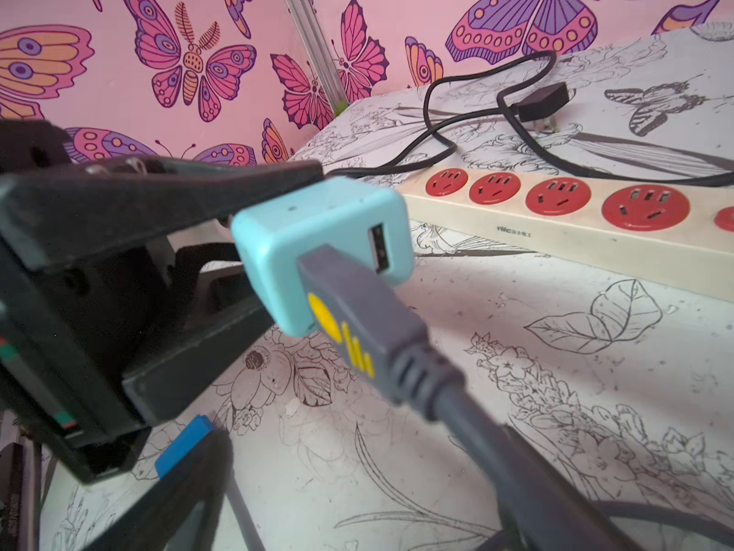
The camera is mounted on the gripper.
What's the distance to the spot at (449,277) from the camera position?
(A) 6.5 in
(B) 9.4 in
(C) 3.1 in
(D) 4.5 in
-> B
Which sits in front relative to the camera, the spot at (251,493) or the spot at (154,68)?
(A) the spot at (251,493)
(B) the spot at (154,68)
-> A
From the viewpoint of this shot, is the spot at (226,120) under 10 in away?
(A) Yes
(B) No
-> B
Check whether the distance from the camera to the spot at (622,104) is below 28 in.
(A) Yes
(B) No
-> A
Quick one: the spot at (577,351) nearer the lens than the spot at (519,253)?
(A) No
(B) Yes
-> B
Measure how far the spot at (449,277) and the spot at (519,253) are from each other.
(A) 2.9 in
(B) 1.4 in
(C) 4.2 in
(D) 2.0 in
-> D
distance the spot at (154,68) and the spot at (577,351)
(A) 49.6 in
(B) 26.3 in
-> B
